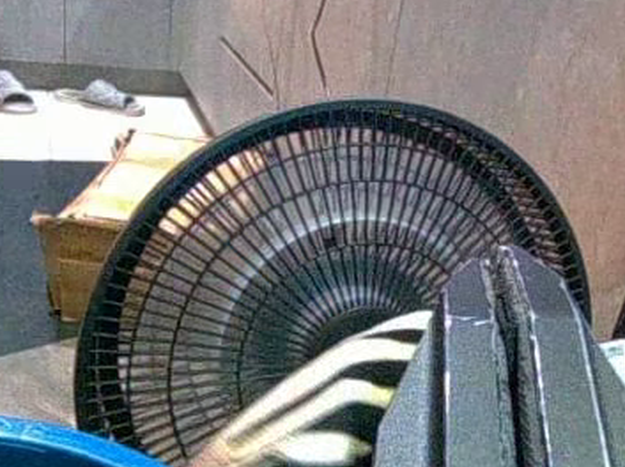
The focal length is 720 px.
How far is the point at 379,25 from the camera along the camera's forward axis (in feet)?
3.09

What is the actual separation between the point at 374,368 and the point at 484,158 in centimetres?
38.5

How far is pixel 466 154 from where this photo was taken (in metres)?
0.46

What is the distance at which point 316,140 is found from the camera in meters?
0.44

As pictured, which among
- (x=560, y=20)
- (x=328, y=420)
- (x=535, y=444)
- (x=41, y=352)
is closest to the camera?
(x=535, y=444)

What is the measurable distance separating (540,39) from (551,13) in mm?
26

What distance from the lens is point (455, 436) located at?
0.236 ft

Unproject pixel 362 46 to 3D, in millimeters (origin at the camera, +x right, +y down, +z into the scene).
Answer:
(69, -261, 994)

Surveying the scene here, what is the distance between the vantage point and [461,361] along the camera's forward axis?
0.261 feet

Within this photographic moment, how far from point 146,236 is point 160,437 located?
12.2cm

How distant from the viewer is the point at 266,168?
0.44 meters

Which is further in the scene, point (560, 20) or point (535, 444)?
point (560, 20)

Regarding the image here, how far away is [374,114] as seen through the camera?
444 mm

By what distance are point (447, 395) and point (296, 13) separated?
1.21m

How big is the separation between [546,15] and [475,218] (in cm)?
26.8

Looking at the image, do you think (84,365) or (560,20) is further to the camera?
(560,20)

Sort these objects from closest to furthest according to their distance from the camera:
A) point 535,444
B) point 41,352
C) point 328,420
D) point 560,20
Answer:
point 535,444 < point 328,420 < point 560,20 < point 41,352

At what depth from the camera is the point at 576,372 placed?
0.07 metres

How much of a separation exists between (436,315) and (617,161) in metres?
0.52

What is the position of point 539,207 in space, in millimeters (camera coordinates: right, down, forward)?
(154, -17, 475)

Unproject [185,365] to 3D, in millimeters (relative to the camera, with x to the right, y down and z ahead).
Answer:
(-74, 77, 447)

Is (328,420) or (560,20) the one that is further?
(560,20)

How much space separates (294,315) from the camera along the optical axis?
0.46 m
